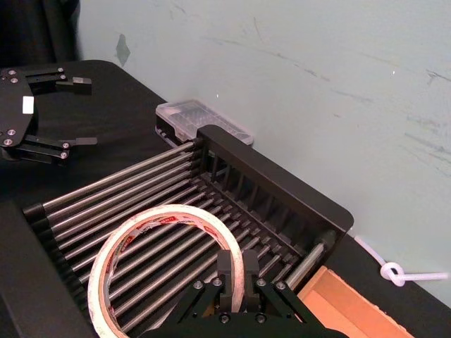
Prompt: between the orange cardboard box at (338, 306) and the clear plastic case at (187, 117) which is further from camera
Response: The clear plastic case is further.

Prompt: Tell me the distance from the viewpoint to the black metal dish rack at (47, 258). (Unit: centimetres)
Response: It's about 19.7 centimetres away.

